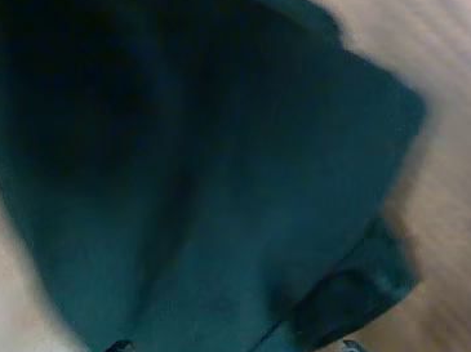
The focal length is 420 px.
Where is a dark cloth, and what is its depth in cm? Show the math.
Position in the image: (192, 137)
Opposite edges: (25, 244), (357, 57)
Apparent span = sqrt((357 - 25)**2 + (244 - 57)**2) = 381 px
Real span ~ 20.1 cm
Distance = focal length * real span / apparent span = 420 * 20.1 / 381 = 22.2 cm
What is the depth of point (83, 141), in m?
0.23
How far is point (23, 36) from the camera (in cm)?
24.9
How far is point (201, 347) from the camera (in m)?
0.19
